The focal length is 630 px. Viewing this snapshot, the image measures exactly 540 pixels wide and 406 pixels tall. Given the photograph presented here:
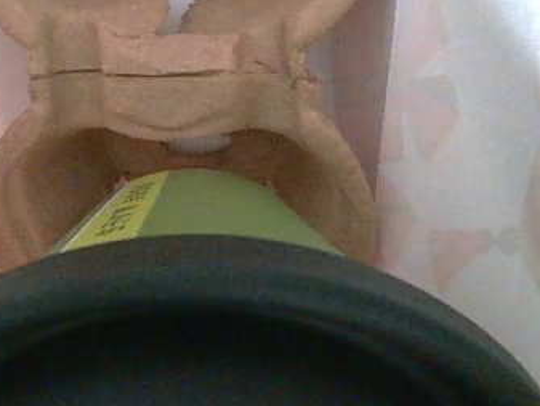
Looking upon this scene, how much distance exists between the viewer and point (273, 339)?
59 mm

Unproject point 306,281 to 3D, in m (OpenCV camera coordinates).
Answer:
(0.003, 0.007, 0.056)

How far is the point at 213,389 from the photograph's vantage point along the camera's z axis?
2.11 inches

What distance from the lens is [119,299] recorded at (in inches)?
2.10

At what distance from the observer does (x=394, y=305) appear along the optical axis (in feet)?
0.191

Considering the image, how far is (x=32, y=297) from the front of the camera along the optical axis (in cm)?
5.3

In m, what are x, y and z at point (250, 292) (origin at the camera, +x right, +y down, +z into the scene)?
(-0.002, 0.008, 0.055)

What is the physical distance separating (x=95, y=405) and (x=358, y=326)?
24mm

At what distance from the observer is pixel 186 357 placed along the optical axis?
5.6 cm

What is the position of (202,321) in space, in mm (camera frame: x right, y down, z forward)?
(-6, 11, 58)

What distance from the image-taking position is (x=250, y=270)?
2.18 inches

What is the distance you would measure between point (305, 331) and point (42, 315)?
0.024m

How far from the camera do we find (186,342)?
0.188ft

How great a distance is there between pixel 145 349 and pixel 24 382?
12mm

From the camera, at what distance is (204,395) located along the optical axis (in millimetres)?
53

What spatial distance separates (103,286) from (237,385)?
0.014 m
